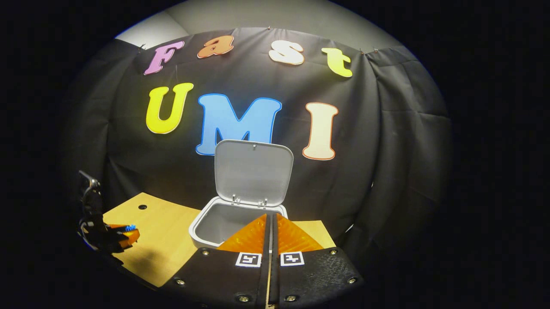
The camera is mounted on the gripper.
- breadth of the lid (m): 0.189
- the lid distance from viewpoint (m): 0.320
